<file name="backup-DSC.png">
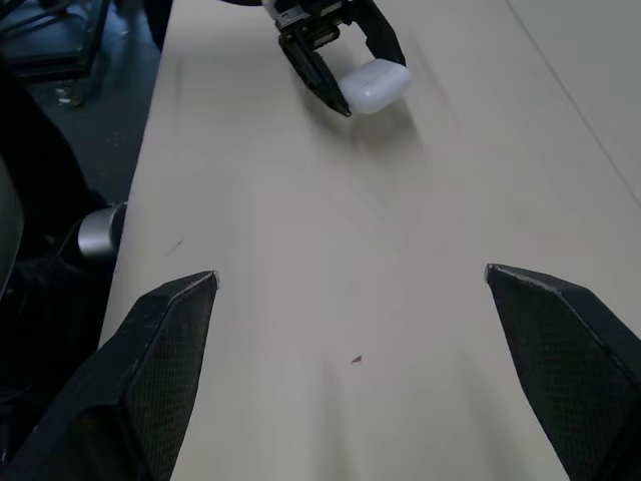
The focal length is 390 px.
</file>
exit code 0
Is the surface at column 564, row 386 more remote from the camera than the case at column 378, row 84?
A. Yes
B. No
B.
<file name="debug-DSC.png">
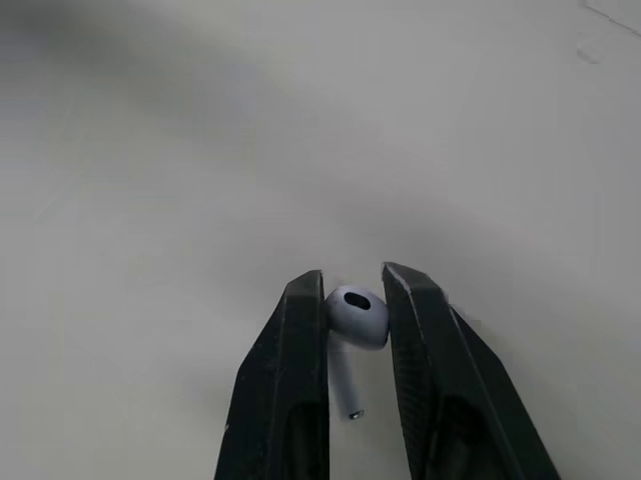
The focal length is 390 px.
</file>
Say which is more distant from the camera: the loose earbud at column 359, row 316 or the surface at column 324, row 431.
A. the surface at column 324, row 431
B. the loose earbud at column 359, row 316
B.
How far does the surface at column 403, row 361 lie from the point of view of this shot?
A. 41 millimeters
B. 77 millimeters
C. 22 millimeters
B.
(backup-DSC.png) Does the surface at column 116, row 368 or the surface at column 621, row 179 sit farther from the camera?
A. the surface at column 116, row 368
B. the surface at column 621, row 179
B.
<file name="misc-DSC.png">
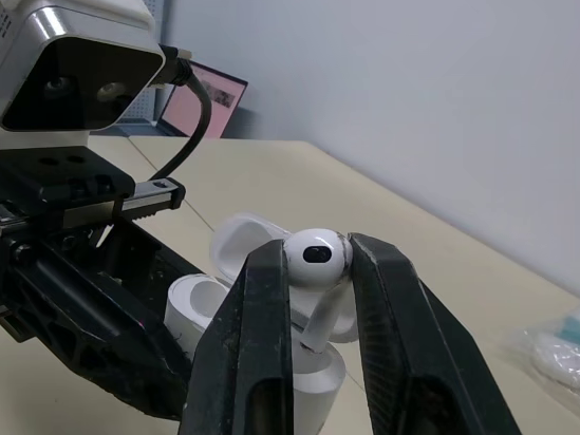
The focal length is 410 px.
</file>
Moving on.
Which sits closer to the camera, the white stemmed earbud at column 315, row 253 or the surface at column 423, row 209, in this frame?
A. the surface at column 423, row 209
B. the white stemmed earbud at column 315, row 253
B.
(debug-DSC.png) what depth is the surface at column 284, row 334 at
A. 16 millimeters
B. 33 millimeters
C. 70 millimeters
C.
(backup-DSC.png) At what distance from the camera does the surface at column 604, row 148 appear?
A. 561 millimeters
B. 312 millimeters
B.
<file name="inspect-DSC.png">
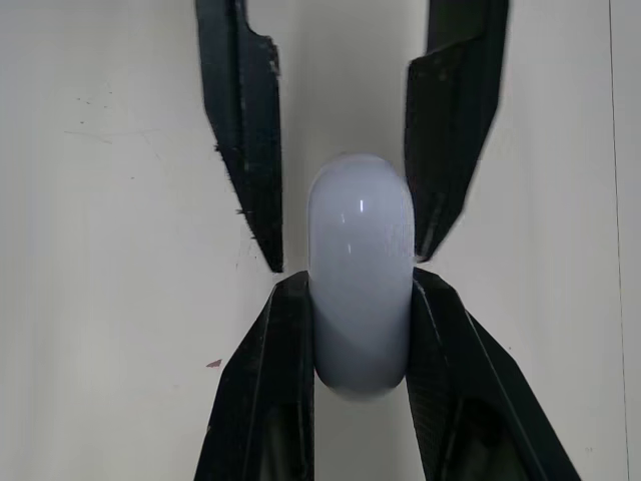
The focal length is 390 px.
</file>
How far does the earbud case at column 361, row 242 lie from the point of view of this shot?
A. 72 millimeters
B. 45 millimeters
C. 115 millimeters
A.
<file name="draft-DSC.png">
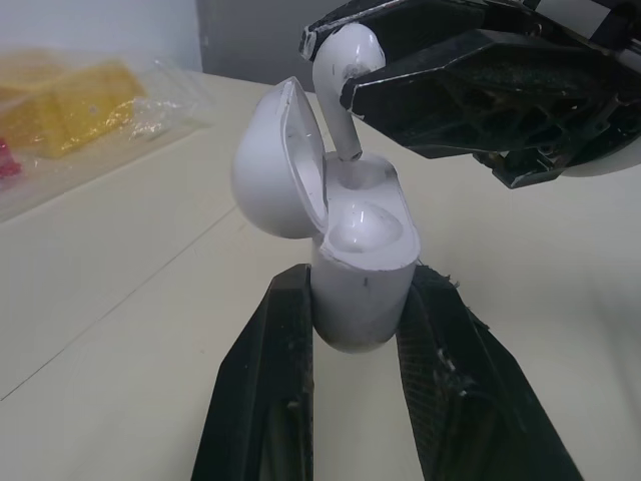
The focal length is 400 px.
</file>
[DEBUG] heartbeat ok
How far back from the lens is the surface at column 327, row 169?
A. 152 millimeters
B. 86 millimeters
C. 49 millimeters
B.
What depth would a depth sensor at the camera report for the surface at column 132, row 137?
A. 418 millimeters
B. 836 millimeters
A.
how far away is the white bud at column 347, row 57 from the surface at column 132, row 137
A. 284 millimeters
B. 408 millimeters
B.
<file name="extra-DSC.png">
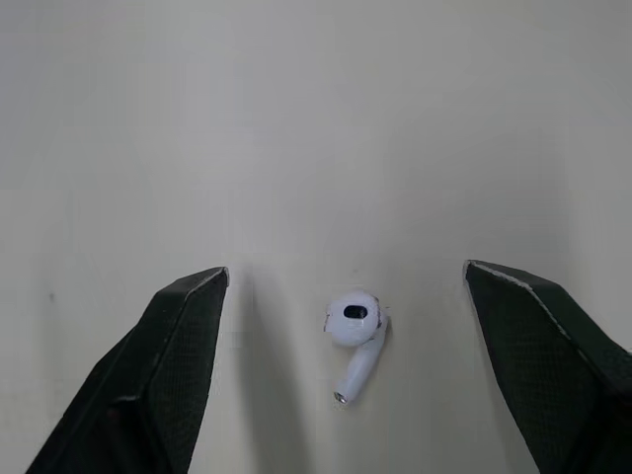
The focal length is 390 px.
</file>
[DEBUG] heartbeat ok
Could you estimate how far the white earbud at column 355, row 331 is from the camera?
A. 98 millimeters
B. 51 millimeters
A.
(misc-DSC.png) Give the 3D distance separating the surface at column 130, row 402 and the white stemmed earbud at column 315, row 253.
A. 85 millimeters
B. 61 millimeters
B.
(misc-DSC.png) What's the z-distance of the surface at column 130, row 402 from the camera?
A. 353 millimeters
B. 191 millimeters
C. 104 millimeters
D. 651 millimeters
C.
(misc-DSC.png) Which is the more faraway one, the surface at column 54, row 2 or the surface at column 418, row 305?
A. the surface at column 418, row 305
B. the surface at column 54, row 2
B.
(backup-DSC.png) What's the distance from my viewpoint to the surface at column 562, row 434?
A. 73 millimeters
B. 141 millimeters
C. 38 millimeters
A.
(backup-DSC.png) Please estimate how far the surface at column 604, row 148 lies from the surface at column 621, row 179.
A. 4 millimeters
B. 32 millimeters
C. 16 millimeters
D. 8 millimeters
B.
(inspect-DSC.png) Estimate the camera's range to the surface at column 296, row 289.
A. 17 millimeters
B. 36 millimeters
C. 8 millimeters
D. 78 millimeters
D.
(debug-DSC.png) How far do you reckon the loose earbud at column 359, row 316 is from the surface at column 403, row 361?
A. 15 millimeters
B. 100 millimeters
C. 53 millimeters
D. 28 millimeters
A.
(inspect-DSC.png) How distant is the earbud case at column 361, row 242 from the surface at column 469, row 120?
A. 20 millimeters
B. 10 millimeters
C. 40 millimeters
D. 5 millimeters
C.
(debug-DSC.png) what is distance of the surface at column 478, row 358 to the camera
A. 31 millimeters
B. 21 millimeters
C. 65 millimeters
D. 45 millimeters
C.
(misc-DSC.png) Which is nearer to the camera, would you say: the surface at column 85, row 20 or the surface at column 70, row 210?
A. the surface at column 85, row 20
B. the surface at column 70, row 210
A.
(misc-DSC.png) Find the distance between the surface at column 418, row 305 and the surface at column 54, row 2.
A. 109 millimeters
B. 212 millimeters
A.
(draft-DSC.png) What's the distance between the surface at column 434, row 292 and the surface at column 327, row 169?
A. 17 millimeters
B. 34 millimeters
B.
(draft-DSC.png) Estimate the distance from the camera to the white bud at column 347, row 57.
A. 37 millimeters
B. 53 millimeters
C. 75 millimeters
C.
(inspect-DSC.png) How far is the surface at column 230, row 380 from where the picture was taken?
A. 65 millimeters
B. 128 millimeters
A.
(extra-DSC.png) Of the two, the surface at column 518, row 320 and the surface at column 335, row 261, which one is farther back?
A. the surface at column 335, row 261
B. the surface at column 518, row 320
A.
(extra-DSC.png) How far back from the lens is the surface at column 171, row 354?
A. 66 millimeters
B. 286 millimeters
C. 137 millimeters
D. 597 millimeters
A.
